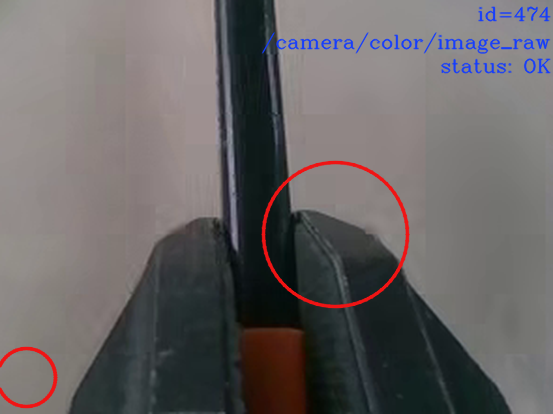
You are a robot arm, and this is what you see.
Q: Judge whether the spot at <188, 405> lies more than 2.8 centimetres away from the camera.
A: Yes
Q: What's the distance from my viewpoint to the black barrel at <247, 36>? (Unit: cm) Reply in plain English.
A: Maybe 10.5 centimetres.
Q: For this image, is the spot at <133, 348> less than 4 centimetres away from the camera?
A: No
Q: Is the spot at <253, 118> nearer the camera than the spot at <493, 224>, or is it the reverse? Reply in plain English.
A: The spot at <253, 118>, I think.
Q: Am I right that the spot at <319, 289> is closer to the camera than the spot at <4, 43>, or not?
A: Yes
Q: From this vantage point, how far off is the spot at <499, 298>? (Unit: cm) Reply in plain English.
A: Estimated at 14.0 centimetres.
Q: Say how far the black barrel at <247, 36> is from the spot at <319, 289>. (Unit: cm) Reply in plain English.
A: Around 4.3 centimetres, point to point.
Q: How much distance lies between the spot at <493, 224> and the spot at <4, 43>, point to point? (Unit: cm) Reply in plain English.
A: That's roughly 10.1 centimetres.
